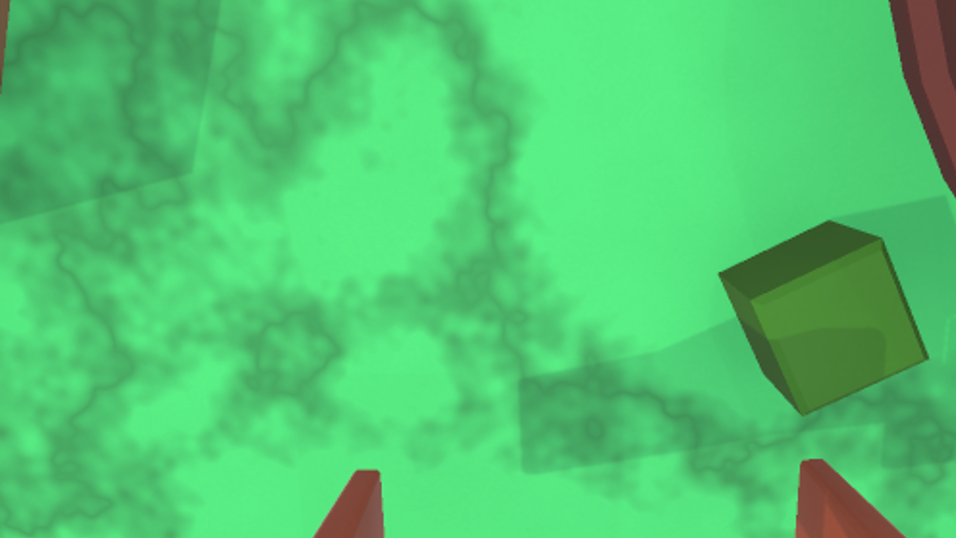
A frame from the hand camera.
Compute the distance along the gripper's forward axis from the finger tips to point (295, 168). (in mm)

27

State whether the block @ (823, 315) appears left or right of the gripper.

right

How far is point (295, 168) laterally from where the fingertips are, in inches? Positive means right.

-2.1

